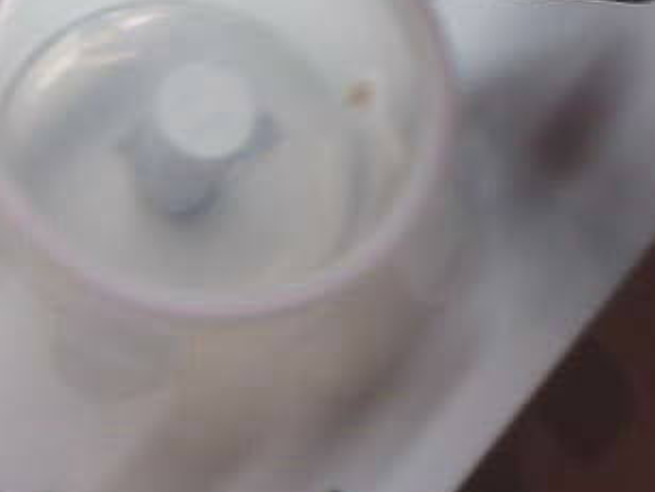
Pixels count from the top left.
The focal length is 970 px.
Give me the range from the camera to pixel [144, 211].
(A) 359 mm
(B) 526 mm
A
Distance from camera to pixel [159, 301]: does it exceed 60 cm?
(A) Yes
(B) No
B
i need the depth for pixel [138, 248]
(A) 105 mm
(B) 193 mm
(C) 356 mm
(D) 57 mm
C
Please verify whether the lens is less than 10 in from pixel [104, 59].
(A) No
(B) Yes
A
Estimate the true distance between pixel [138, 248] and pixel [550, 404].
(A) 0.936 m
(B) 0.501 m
A
